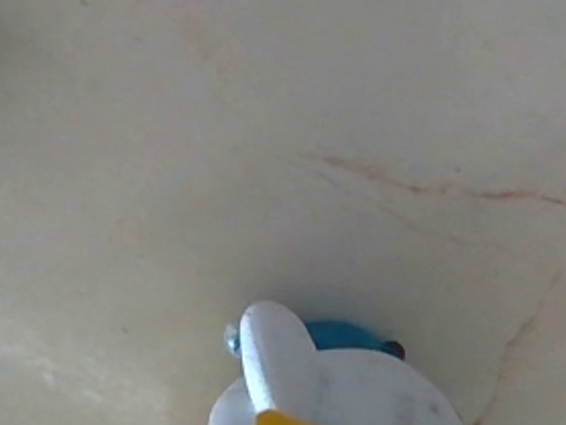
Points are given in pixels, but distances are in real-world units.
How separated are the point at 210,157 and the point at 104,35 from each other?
0.067ft

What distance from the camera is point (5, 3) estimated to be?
10.5cm

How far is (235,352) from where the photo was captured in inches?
4.32

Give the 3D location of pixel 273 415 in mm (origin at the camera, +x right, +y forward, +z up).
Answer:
(-1, 80, -20)

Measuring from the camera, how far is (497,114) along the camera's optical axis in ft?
0.338

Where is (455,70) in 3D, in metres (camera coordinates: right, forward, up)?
(0.022, 0.102, 0.018)

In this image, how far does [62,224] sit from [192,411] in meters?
0.032

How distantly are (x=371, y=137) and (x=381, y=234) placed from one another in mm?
13

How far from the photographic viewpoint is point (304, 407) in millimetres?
82

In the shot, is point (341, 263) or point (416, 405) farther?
point (341, 263)

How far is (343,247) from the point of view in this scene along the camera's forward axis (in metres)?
0.108

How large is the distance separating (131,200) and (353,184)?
3.0cm

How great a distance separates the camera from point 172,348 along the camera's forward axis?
11.3cm

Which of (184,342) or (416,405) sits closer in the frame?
(416,405)

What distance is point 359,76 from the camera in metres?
0.103

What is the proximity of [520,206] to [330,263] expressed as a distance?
0.087ft

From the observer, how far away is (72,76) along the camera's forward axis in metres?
0.106

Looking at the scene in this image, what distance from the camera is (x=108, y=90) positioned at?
4.17 inches

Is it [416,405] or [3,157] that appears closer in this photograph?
[416,405]

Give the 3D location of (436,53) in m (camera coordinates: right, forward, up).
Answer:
(0.020, 0.102, 0.020)
